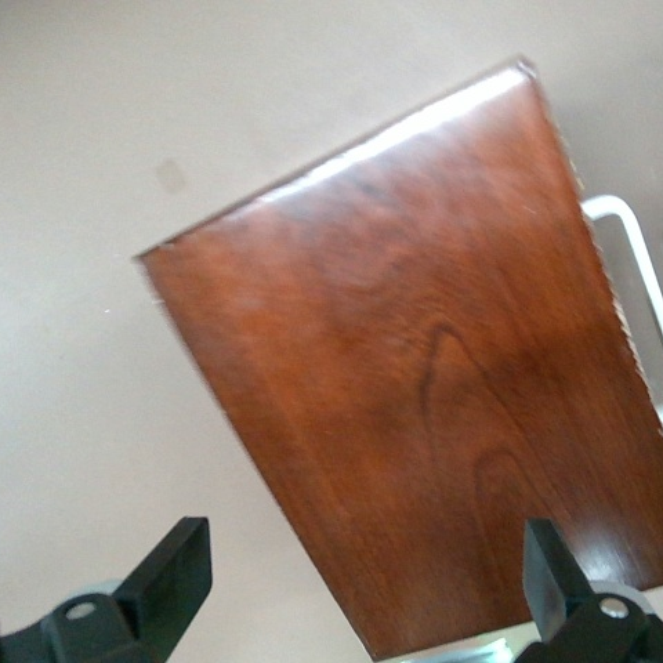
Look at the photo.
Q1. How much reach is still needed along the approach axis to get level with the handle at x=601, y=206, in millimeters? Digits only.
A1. 336

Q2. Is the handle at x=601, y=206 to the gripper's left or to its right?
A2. right

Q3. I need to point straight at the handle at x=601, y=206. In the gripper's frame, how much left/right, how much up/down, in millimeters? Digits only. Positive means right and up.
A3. (191, 153)

